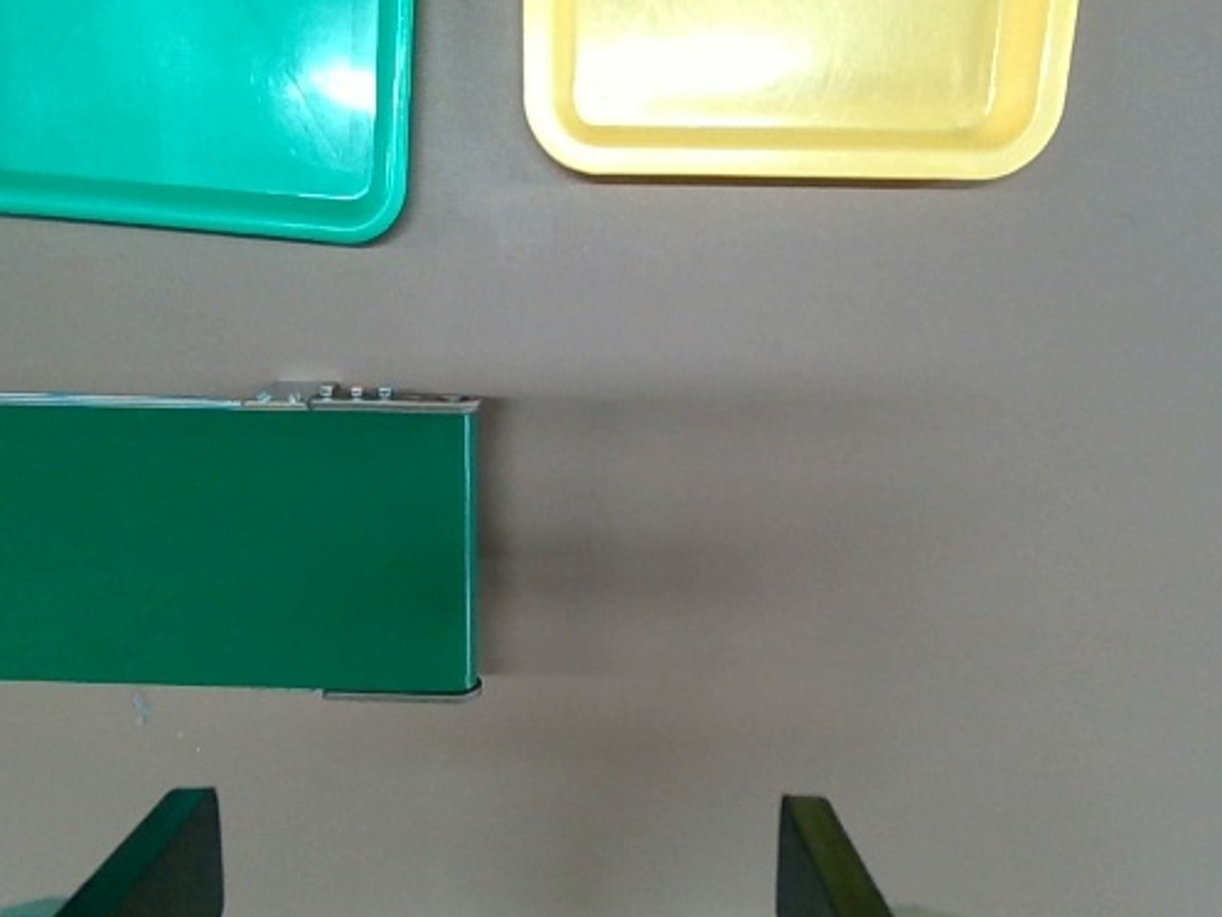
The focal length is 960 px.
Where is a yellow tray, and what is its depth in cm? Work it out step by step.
Position in the image: (800, 28)
Opposite edges: (524, 30), (1073, 30)
Size in pixels = 1073 - 524 = 549 px
Physical size ≈ 26.5 cm
Depth = focal length × physical size / size in pixels = 960 × 26.5 / 549 = 46.3 cm
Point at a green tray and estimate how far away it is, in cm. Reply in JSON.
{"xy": [148, 52], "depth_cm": 48.6}
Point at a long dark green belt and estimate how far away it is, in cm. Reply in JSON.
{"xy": [126, 539], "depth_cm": 47.9}
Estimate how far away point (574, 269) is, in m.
0.51
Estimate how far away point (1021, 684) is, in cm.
57.0
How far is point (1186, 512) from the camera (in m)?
0.54
